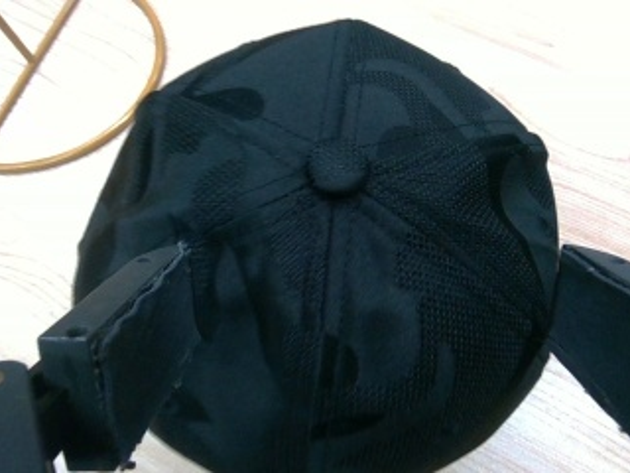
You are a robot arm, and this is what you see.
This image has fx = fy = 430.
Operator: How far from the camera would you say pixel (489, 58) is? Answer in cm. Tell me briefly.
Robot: Maybe 28.4 cm.
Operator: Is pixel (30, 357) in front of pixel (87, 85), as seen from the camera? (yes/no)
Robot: yes
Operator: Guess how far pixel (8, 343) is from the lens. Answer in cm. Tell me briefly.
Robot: Around 22.4 cm.
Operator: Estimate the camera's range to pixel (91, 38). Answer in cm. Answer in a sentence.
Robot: Pixel (91, 38) sits about 28.9 cm away.
